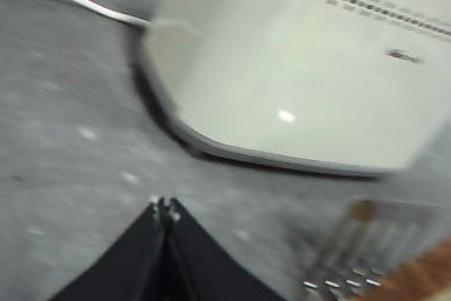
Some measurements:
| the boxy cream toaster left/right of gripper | right |
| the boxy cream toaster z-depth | 13.0in |
